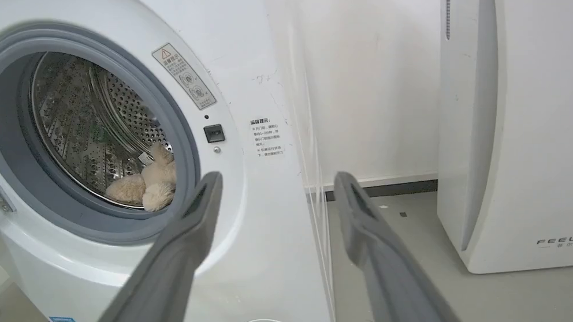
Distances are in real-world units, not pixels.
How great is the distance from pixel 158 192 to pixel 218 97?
0.276m

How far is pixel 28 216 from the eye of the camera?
459 mm

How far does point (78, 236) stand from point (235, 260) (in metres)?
0.292

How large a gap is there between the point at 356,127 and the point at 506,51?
46.6 centimetres

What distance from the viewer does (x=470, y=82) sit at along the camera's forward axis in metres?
0.490

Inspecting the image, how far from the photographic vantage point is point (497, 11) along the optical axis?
1.325 ft

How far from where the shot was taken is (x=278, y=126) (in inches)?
12.57

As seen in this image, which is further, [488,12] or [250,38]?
[488,12]

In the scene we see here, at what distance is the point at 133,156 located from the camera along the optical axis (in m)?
0.598

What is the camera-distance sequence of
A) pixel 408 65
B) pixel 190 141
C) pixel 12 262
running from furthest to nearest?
pixel 408 65, pixel 12 262, pixel 190 141

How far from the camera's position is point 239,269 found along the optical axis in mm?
431

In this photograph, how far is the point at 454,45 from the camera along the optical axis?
0.522 meters

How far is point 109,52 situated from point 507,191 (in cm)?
64.9

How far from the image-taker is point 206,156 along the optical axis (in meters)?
0.368

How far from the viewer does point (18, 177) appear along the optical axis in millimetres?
421

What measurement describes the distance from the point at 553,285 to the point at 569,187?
0.234 m

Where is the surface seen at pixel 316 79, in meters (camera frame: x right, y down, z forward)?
(0.085, -0.231, 0.809)

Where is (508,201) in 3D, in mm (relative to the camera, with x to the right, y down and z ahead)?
(400, 74, 520)

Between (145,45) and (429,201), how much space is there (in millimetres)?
875

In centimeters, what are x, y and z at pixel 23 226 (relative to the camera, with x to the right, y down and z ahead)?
(-46.9, 11.7, 46.9)

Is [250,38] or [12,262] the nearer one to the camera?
[250,38]

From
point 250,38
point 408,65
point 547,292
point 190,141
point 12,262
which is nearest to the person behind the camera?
point 250,38

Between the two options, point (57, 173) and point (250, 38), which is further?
point (57, 173)
